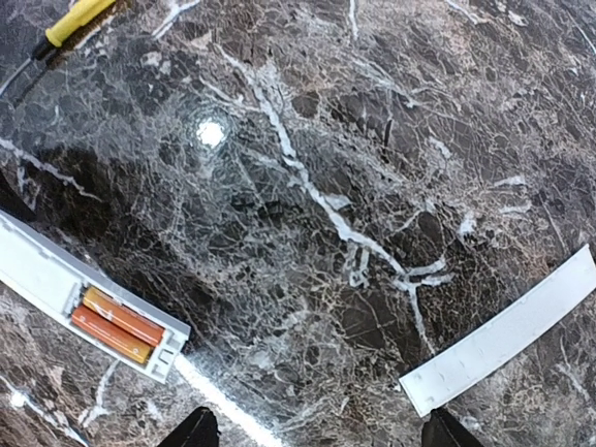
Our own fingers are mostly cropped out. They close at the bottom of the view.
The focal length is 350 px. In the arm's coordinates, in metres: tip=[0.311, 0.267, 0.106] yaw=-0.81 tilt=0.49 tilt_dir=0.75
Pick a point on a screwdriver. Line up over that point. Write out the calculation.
Screwdriver: pixel (60, 35)
Spot straight below the gripper: (322, 352)
Offset right in the image ~ -0.195 m
Offset up in the image ~ 0.217 m
Image right, in the arm's axes = (cos(yaw), sin(yaw)) = (cos(-0.81), sin(-0.81)) = (0.689, -0.724)
Image up, in the arm's axes = (-sin(yaw), cos(yaw)) = (0.724, 0.689)
Move = offset right * image right + offset up * image up = -0.195 * (0.689, -0.724) + 0.217 * (0.724, 0.689) = (0.023, 0.291) m
Target = tip + move = (0.311, 0.267) + (0.023, 0.291) = (0.334, 0.558) m
Distance to move = sqrt(0.023**2 + 0.291**2) = 0.292 m
Lined up already (within 0.02 m)? 0.292 >= 0.02, so no
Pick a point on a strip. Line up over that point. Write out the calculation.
Strip: pixel (480, 353)
Spot straight below the gripper: (322, 352)
Offset right in the image ~ 0.092 m
Offset up in the image ~ -0.005 m
Image right, in the arm's axes = (cos(yaw), sin(yaw)) = (cos(-0.81), sin(-0.81)) = (0.689, -0.724)
Image up, in the arm's axes = (-sin(yaw), cos(yaw)) = (0.724, 0.689)
Move = offset right * image right + offset up * image up = 0.092 * (0.689, -0.724) + (-0.005) * (0.724, 0.689) = (0.060, -0.070) m
Target = tip + move = (0.311, 0.267) + (0.060, -0.070) = (0.371, 0.197) m
Distance to move = sqrt(0.060**2 + (-0.070)**2) = 0.092 m
Lined up already (within 0.02 m)? 0.092 >= 0.02, so no
